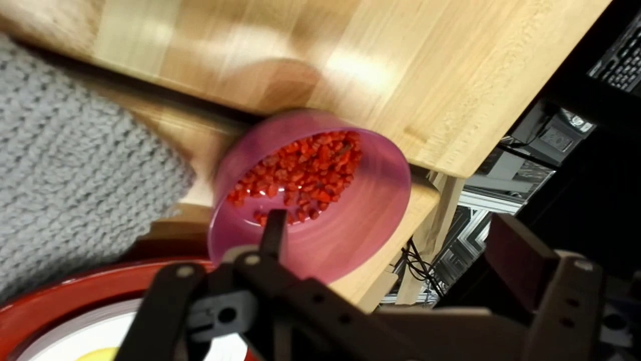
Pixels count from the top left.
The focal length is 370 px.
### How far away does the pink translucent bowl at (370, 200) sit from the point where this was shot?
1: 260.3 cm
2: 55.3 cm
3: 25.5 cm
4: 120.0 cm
3: 25.5 cm

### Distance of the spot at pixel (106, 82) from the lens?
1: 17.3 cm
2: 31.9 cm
1: 17.3 cm

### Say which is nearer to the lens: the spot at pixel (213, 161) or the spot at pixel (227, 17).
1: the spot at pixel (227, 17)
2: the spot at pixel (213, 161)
1: the spot at pixel (227, 17)

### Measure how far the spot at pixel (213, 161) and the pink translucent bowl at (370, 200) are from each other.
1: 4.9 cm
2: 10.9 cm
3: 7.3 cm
2: 10.9 cm

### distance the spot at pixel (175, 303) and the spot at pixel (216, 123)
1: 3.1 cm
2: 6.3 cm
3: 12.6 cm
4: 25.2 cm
3: 12.6 cm

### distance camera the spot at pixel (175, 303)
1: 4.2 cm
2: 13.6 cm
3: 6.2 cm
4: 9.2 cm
4: 9.2 cm

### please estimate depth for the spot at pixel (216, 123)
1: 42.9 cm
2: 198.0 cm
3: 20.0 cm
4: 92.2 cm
3: 20.0 cm

